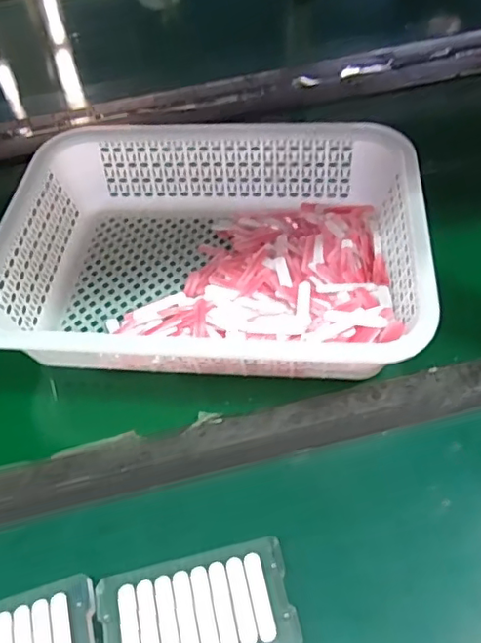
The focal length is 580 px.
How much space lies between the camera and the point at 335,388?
47.2 centimetres

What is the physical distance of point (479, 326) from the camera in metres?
0.52

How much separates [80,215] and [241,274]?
7.84 inches

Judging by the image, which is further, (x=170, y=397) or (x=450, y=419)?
(x=170, y=397)

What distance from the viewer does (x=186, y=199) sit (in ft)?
2.00

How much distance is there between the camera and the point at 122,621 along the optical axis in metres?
0.36

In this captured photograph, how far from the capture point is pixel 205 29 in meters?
1.53

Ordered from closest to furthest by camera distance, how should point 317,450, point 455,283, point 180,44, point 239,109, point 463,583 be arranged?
point 463,583, point 317,450, point 455,283, point 239,109, point 180,44

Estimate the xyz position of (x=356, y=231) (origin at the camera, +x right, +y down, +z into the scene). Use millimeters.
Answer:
(110, -86, 547)

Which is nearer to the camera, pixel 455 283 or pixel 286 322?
pixel 286 322

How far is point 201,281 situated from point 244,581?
0.894ft

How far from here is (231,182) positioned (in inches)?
23.36

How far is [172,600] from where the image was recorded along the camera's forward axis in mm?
369

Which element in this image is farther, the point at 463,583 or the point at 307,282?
the point at 307,282

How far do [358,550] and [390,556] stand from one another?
21 mm

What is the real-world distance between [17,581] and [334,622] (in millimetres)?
224

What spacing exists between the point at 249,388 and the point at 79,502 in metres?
0.16

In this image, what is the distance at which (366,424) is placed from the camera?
0.44 meters

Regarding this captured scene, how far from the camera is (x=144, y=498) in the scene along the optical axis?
42.6 centimetres

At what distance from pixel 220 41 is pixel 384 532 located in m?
1.46

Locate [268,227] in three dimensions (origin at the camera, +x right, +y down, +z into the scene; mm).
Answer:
(28, -95, 577)

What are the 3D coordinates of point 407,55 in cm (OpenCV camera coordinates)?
(22.1, -35.3, 76.1)

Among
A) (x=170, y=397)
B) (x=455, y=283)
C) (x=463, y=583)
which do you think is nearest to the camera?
(x=463, y=583)
